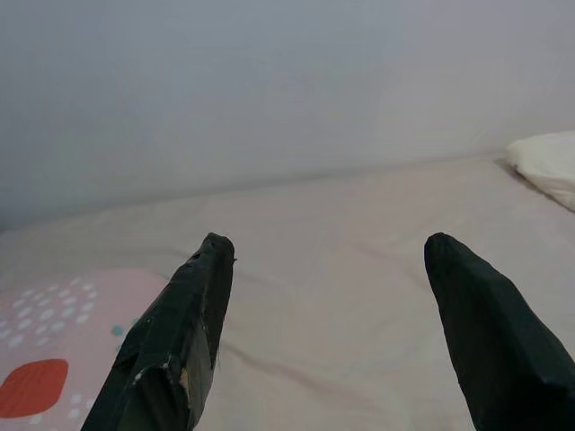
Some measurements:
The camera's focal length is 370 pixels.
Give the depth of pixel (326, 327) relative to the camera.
0.557 m

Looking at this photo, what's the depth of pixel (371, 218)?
0.773 m

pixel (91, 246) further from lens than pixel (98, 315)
yes

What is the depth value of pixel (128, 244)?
0.758 m

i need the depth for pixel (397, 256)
0.678 m

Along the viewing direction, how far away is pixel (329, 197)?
0.837 m

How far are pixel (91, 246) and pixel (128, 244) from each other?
0.080 m

